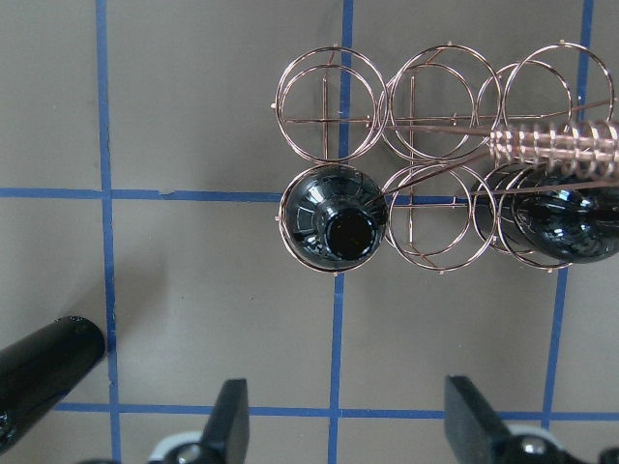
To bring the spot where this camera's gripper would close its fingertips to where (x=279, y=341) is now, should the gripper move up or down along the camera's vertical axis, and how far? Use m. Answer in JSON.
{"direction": "down", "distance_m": 0.063}

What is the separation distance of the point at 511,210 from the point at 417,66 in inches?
7.00

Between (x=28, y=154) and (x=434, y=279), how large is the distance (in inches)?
17.43

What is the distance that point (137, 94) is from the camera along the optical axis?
0.449 m

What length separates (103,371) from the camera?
492mm

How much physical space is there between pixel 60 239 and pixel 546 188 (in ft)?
1.499

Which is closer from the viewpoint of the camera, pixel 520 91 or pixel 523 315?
pixel 520 91

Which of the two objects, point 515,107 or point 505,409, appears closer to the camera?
point 515,107

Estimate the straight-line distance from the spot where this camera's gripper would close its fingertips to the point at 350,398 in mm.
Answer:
363

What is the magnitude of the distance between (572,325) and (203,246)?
408mm

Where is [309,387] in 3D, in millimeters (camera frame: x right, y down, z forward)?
(-6, 175, 495)

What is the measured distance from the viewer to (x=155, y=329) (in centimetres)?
48.5

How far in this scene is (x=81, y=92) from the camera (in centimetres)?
44.8

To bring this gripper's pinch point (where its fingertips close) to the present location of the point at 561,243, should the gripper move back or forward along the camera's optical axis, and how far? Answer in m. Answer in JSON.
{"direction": "forward", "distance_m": 0.146}

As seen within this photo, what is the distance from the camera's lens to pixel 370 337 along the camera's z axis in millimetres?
487

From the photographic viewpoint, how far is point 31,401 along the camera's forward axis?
357mm

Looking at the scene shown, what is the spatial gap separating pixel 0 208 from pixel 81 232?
0.088 metres

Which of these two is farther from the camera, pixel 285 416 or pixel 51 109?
pixel 285 416

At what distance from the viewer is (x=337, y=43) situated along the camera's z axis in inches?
17.45

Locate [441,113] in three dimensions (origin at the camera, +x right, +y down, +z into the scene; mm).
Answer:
(128, -117, 454)

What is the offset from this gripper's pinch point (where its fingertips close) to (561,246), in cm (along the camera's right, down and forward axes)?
(15.9, -4.8, 14.7)

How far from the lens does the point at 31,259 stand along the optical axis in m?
0.474

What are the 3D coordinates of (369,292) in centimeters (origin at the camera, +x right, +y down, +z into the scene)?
(5.9, 6.8, 48.0)

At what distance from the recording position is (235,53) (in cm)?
44.4

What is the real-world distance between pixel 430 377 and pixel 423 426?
59 millimetres
